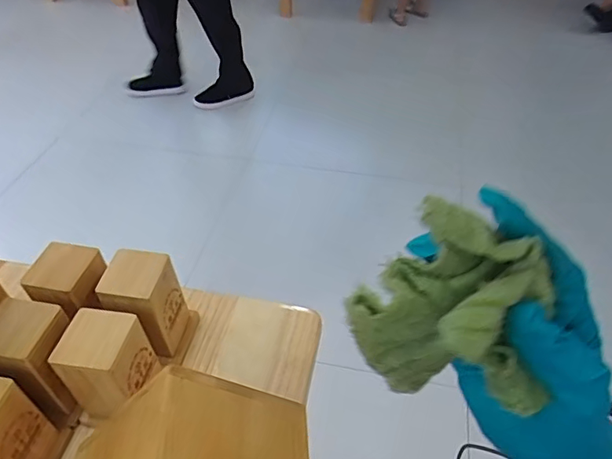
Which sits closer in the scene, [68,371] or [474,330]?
[474,330]

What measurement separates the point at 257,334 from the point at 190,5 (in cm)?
175.9

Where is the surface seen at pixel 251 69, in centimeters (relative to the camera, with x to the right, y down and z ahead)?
(-24.2, -71.8, 218.2)

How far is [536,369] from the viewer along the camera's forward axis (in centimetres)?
21.4

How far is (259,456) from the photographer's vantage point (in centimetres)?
23.4

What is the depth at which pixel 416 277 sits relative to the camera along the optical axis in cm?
20.4

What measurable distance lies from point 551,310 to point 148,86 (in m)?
2.18

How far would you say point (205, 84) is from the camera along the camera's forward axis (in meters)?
2.16

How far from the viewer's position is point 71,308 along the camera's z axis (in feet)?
1.15

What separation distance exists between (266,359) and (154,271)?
0.12 meters

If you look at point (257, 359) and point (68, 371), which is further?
point (257, 359)

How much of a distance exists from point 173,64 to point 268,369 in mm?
1976

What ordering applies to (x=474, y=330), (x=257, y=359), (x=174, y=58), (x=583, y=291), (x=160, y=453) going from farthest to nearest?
(x=174, y=58)
(x=257, y=359)
(x=583, y=291)
(x=160, y=453)
(x=474, y=330)

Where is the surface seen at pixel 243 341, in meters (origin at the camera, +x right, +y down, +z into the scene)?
(-0.053, 0.094, 0.409)

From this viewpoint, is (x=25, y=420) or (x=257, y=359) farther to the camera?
(x=257, y=359)

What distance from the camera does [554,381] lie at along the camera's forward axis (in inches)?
8.47

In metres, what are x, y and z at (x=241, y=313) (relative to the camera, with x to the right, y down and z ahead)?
(-0.057, 0.074, 0.428)

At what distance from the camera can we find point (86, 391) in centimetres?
32.8

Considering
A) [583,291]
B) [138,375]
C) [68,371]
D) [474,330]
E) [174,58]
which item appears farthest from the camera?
[174,58]

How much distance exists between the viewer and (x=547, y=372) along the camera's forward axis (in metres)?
0.21

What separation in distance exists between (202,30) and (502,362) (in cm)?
198.9

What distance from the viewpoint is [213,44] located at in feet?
6.49

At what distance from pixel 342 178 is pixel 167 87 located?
91.5 centimetres
